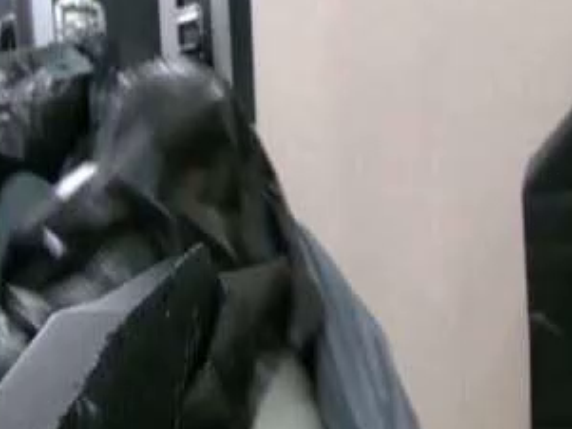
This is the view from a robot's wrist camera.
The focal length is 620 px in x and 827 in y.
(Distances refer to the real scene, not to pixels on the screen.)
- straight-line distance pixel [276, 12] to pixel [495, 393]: 433 millimeters
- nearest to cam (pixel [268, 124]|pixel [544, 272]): Pixel [544, 272]
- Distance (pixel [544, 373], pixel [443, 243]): 179 millimeters
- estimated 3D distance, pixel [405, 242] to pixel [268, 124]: 261 millimeters
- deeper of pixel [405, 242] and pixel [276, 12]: Pixel [276, 12]
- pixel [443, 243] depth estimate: 550 millimeters
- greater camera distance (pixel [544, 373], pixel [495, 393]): Pixel [495, 393]
